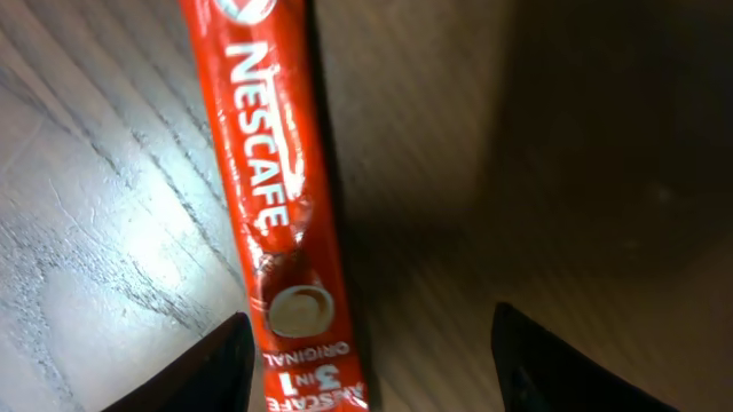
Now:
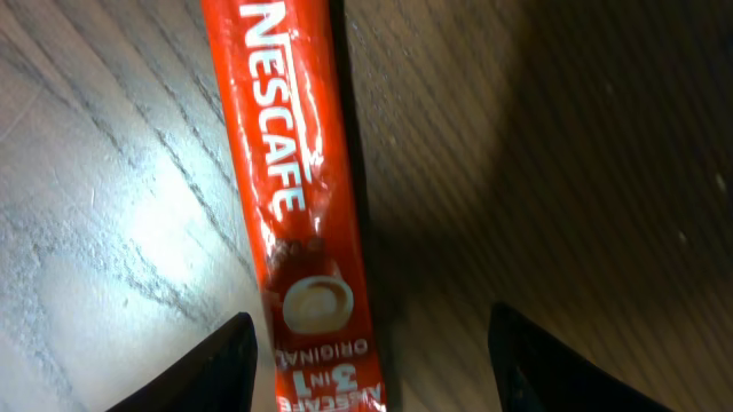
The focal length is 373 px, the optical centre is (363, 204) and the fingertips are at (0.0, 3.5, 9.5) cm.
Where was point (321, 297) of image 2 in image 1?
[304, 304]
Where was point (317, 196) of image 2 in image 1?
[299, 213]
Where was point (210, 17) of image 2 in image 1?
[199, 56]
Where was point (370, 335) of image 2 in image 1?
[350, 338]
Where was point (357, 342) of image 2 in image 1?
[338, 344]
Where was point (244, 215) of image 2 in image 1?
[233, 230]
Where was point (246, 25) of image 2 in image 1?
[232, 63]
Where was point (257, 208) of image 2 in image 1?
[244, 224]
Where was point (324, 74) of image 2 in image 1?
[303, 103]
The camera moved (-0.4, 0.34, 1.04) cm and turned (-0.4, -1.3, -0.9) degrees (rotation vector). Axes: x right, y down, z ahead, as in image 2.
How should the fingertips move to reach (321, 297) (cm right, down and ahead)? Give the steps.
Match in image 1: (304, 304)
Lens distortion: small
Corrected for the turn = (304, 304) rotated by (0.4, 1.3, 0.9) degrees = (311, 300)
Disparity in x = 311 - 321 = -10 px
Pixels from centre = 311 - 363 = -52 px
Depth = (focal length * move right - pixels from centre * move ahead) / disparity = (373 * (-0.4) - (-52) * 1.04) / (-10) = (-149.2 - (-54.08)) / (-10) = -95.12 / (-10) = 9.5 cm
Right of the camera = (x - centre x) * depth / focal length = (321 - 363) * 9.5 / 373 = -1.1 cm
Down from the camera = (y - centre y) * depth / focal length = (297 - 204) * 9.5 / 373 = 2.4 cm
From the fingertips = (right, down, depth) - fingertips = (-1.1, 2.4, 9.5) - (0.0, 3.5, 9.5) = (-1.1, -1.1, 0.0) cm
Between the fingers? yes
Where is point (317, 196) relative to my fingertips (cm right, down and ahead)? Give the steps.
Match in image 1: (299, 213)
Lens distortion: small
Corrected for the turn = (299, 213) rotated by (0.4, 1.3, 0.9) degrees = (308, 209)
Disparity in y = 209 - 196 = 13 px
Pixels from centre = 209 - 204 = 5 px
Depth = (focal length * move down - pixels from centre * move ahead) / disparity = (373 * 0.34 - 5 * 1.04) / 13 = (126.82 - 5.2) / 13 = 121.62 / 13 = 9.4 cm
Right of the camera = (x - centre x) * depth / focal length = (317 - 363) * 9.4 / 373 = -1.2 cm
Down from the camera = (y - centre y) * depth / focal length = (196 - 204) * 9.4 / 373 = -0.2 cm
From the fingertips = (right, down, depth) - fingertips = (-1.2, -0.2, 9.4) - (0.0, 3.5, 9.5) = (-1.2, -3.7, -0.1) cm
Between the fingers? no
